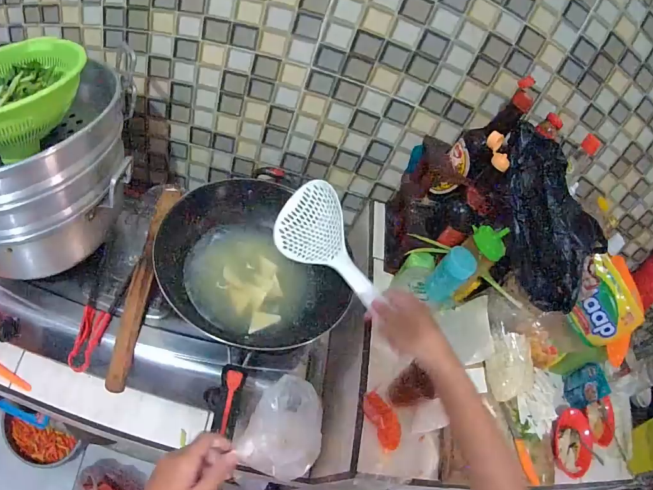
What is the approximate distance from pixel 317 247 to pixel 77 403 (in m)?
0.53

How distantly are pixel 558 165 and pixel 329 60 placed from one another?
41.8cm

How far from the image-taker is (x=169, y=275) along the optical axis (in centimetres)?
64.0

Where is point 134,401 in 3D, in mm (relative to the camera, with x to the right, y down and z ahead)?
(-337, 278, 597)

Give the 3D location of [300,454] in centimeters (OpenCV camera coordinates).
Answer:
(-3.2, 33.3, 56.4)

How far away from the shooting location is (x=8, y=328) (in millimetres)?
545

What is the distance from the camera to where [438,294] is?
1.994 ft

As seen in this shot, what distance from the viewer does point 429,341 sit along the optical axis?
1.304 feet

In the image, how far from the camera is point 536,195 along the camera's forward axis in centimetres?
57.3

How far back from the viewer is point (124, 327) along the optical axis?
575mm

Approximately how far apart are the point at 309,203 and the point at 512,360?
0.46 m

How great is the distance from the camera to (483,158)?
633 millimetres

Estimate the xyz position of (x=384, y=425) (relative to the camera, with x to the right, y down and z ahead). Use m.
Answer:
(0.098, 0.271, 0.551)

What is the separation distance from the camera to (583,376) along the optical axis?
73.5 centimetres

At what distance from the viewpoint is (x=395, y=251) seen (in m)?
0.81
